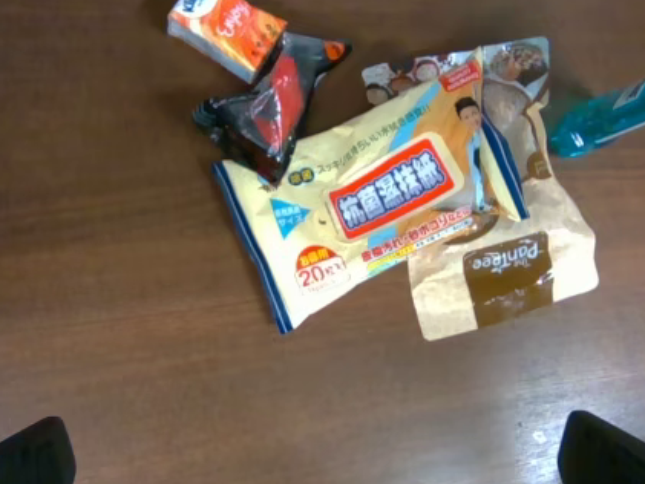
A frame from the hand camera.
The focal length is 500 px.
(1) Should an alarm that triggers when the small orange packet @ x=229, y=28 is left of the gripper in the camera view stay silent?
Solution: no
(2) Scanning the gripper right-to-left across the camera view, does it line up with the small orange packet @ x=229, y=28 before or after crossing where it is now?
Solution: after
